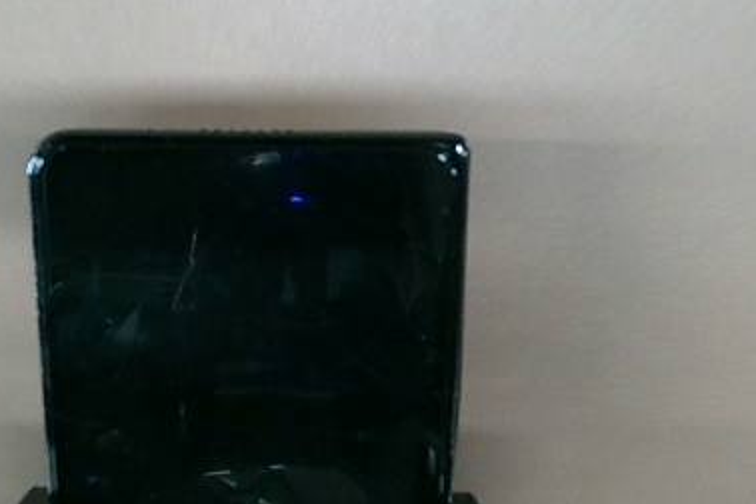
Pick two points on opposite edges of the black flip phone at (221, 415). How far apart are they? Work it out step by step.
Real size ≈ 7.1 cm
Opposite edges: (47, 415), (455, 415)
Apparent size = 455 − 47 = 408 px
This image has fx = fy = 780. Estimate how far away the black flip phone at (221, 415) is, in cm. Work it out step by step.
Distance from the camera = focal length × real size ÷ apparent size = 780 × 7.1 ÷ 408 = 13.6 cm
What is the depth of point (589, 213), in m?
0.17
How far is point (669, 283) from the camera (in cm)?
17.4
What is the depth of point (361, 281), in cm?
12.7
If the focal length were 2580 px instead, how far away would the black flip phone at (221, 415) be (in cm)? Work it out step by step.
Distance from the camera = focal length × real size ÷ apparent size = 2580 × 7.1 ÷ 408 = 44.9 cm
